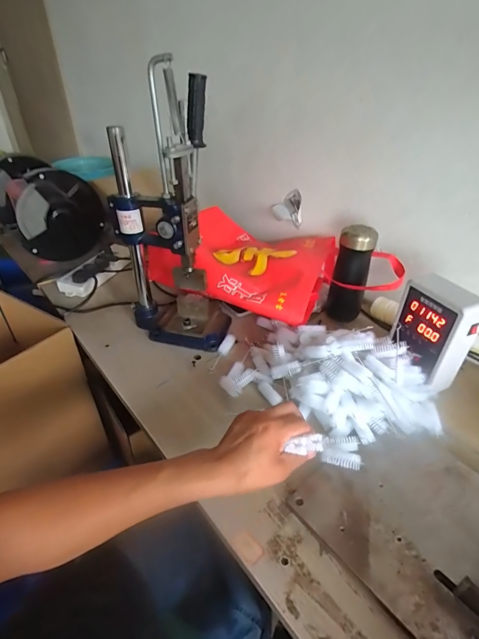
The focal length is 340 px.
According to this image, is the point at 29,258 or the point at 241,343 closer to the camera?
the point at 241,343

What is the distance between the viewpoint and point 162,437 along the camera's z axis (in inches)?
20.91

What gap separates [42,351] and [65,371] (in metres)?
0.09

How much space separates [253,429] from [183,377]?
0.812 feet

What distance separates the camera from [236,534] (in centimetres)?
40.3

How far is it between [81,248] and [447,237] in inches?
36.21

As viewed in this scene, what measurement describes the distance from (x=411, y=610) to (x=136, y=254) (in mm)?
657

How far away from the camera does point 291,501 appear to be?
0.44 meters

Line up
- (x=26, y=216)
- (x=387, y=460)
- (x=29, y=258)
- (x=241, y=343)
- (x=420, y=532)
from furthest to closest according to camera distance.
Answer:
(x=29, y=258) > (x=26, y=216) > (x=241, y=343) > (x=387, y=460) > (x=420, y=532)

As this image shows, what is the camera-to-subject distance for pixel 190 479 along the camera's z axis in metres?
0.38

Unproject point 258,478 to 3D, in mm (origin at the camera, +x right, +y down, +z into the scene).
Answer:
(21, 176, 381)

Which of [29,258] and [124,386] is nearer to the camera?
[124,386]

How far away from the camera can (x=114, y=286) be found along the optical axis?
0.94m

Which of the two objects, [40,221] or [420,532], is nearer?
[420,532]

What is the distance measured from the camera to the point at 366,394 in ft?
1.63

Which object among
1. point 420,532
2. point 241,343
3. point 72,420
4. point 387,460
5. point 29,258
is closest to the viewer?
point 420,532

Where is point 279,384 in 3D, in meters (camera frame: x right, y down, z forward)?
(0.071, 0.115, 0.607)

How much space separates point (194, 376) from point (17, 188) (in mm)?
813

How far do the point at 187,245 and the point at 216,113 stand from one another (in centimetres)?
44.8

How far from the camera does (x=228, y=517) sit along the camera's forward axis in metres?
0.42

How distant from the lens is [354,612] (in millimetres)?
350

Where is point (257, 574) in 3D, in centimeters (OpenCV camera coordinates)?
(2.0, 28.0, 37.7)

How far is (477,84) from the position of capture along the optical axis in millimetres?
554
